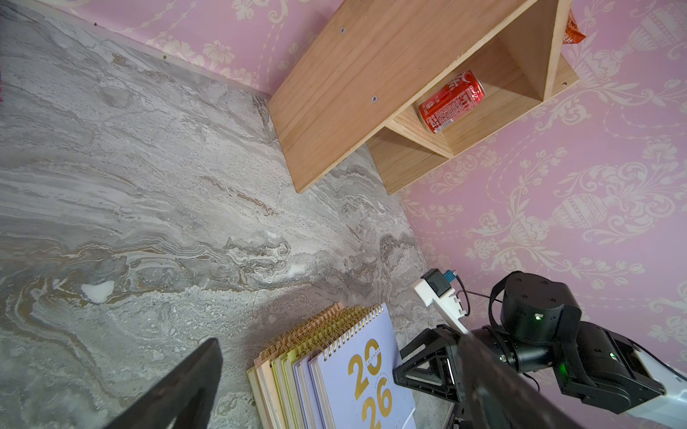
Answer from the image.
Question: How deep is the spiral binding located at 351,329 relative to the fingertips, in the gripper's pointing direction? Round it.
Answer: The spiral binding located at 351,329 is 14 cm ahead.

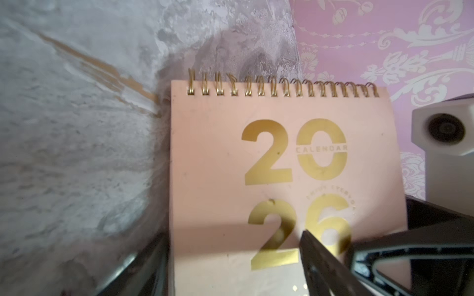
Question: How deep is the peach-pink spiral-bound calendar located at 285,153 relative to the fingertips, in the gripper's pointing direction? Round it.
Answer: The peach-pink spiral-bound calendar is 3 cm ahead.

